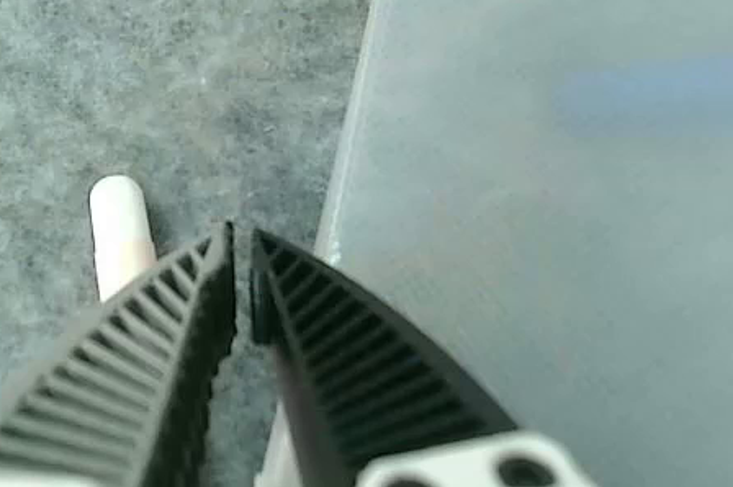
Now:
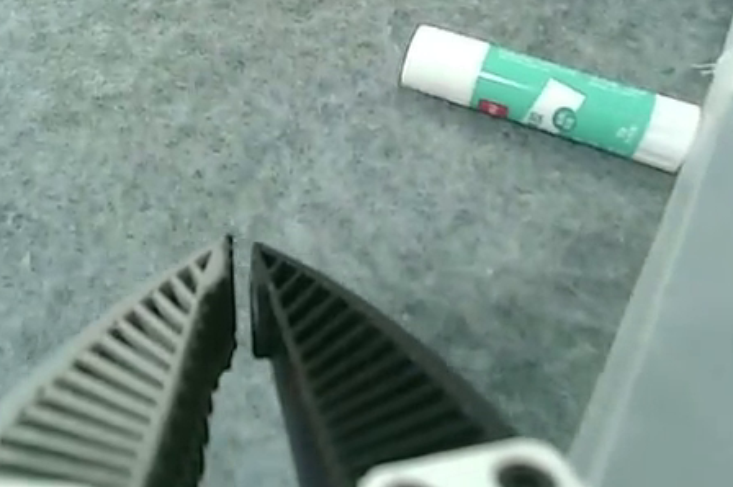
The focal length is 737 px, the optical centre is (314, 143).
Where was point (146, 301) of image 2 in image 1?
on the gripper
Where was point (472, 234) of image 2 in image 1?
[191, 46]
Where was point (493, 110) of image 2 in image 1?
out of view
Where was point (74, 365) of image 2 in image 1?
on the gripper
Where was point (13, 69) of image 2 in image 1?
out of view
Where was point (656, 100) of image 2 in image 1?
out of view
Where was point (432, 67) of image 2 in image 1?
out of view
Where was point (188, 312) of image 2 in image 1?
on the gripper
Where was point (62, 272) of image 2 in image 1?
out of view
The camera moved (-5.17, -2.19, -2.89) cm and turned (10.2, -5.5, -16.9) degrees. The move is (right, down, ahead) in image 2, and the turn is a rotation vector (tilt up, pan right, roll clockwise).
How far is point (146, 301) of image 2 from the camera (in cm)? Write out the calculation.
Same point in image 1: it moves with the camera, so can't triangulate
Depth ≈ 11.2 cm
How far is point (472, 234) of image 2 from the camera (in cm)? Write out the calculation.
Same point in image 1: (191, 46)
Lens distortion: small
With the camera's turn undone = (191, 46) rotated by (-10.2, 5.5, 16.9) degrees = (277, 156)
Shift in x = 277 − 472 = -195 px
Pixels from centre = 277 − 314 = -37 px
Depth = (focal length × move right − pixels from centre × move ahead) ÷ shift = (737 × (-5.17) − (-37) × (-2.89)) ÷ (-195) = (-3810.29 − 106.93) ÷ (-195) = -3917.22 ÷ (-195) = 20.1 cm
